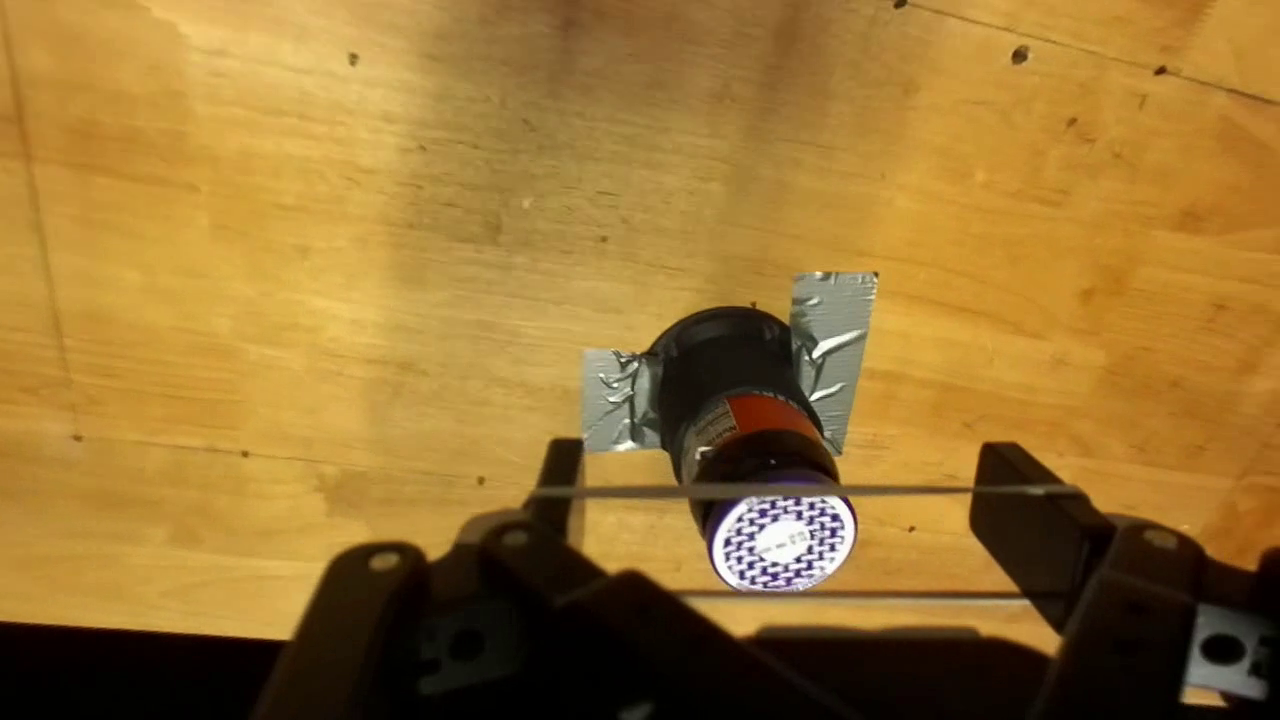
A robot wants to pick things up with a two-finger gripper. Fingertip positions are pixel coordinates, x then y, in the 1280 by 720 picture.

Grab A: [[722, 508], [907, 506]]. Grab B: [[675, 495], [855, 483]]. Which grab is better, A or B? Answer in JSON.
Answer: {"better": "B", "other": "finger_hits_object"}

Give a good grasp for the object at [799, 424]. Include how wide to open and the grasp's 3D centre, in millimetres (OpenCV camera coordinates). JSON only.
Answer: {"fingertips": [[676, 530], [860, 453]], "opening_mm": 90, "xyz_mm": [56, 58, 333]}

